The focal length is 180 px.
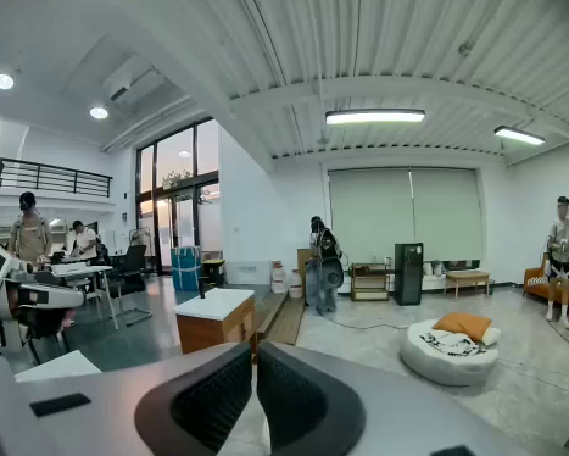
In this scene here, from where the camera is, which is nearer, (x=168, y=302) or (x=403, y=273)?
(x=168, y=302)

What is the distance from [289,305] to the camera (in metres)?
2.840

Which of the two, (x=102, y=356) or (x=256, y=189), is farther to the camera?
(x=256, y=189)

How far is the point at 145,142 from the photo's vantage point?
497.6cm

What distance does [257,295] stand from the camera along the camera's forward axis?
9.922ft

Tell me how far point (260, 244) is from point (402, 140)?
3428mm

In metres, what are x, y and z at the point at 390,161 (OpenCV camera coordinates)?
(2.103, -1.343, 3.472)

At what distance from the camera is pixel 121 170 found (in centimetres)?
491.9

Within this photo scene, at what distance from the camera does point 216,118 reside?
1.968 metres

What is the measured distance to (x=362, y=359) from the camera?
4.935ft

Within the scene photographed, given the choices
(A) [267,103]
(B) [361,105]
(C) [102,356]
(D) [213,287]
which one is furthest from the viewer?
(D) [213,287]

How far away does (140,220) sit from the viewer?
4879 millimetres

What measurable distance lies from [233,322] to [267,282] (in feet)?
8.192

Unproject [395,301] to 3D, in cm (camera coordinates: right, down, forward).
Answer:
(200.8, 123.9, 294.2)

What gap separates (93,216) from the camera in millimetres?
4223

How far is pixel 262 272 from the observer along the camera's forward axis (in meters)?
3.608

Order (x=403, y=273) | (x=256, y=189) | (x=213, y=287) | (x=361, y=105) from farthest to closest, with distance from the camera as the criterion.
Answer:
(x=256, y=189) > (x=213, y=287) > (x=403, y=273) > (x=361, y=105)

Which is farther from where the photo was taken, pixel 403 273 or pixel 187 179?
pixel 187 179

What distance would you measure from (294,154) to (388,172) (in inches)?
74.92

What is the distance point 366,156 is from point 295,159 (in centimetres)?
139.3

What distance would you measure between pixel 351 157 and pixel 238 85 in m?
2.557

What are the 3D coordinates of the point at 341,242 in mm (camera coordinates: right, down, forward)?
(1119, 257, 3595)

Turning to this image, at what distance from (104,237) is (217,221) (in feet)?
14.001
